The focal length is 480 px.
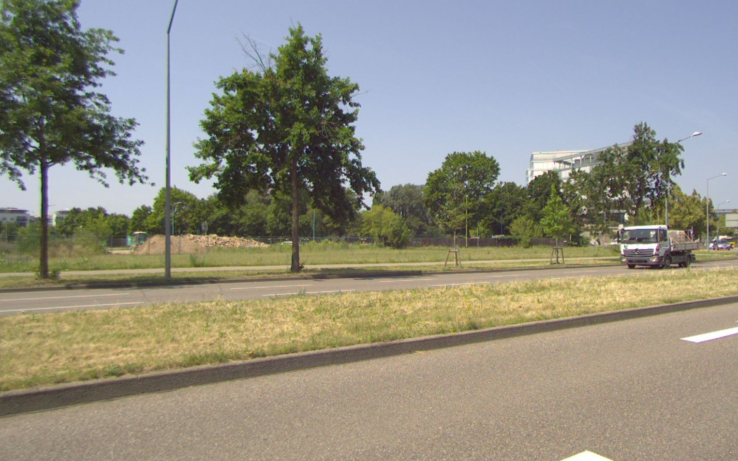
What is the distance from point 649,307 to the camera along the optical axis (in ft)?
30.9

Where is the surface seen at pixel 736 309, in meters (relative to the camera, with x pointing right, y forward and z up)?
(7.55, 9.58, -1.55)

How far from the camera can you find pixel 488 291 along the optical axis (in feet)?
34.3

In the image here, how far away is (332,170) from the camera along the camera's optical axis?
22.2 m

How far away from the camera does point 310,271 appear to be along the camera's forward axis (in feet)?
68.6

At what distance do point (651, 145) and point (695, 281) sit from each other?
98.3ft

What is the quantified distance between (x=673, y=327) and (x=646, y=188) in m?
36.9

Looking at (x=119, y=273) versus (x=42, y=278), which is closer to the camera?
(x=42, y=278)

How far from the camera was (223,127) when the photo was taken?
67.5 feet

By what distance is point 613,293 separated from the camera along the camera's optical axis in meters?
9.95

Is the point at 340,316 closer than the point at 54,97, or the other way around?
the point at 340,316

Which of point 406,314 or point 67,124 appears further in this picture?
point 67,124

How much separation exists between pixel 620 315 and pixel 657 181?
3553 cm

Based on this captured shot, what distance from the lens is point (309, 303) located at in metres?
8.42

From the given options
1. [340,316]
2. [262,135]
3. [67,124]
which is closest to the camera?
[340,316]

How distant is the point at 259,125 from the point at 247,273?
7643 millimetres

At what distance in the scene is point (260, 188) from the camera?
2229cm

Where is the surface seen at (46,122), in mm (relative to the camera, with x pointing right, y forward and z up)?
(-10574, 15895, 3410)

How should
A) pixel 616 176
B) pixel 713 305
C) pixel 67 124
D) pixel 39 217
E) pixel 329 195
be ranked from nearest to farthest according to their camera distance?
1. pixel 713 305
2. pixel 67 124
3. pixel 39 217
4. pixel 329 195
5. pixel 616 176

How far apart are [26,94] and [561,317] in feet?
53.0

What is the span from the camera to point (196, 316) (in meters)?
7.20

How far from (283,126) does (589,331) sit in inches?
595

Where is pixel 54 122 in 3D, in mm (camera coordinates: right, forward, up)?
(-10068, 15521, 3307)
